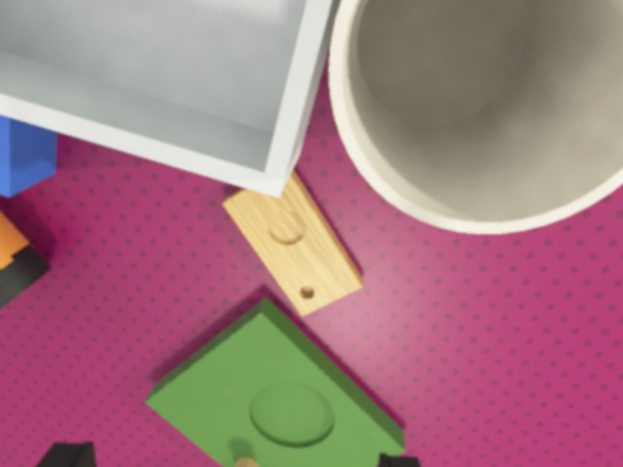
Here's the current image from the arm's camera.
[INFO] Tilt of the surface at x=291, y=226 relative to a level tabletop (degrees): 0 deg
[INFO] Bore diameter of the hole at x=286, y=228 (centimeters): 2 cm
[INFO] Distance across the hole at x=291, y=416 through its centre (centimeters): 5 cm
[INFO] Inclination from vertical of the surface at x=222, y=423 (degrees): 90 deg
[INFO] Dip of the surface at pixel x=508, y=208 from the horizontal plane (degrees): 90 deg
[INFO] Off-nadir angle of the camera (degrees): 23 deg
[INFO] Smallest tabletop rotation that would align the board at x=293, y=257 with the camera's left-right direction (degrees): 58 deg
